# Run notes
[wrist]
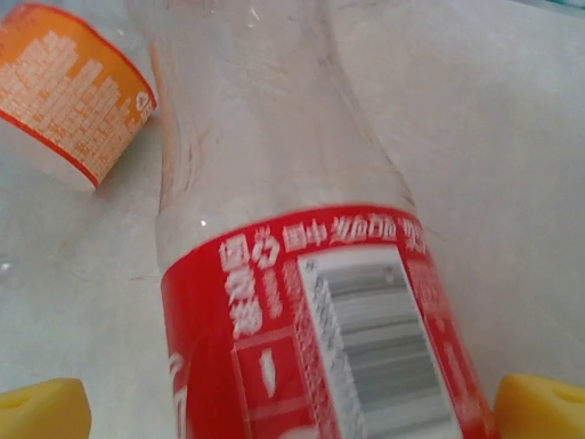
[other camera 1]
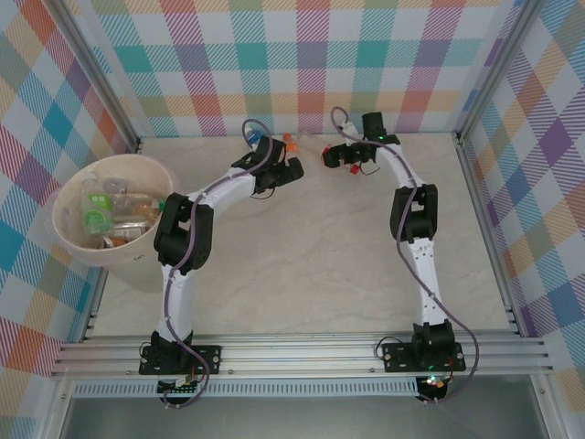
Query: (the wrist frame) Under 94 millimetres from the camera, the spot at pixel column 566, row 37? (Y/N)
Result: N.
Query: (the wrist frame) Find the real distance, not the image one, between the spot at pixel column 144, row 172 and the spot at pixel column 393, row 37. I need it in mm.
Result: 107 millimetres.
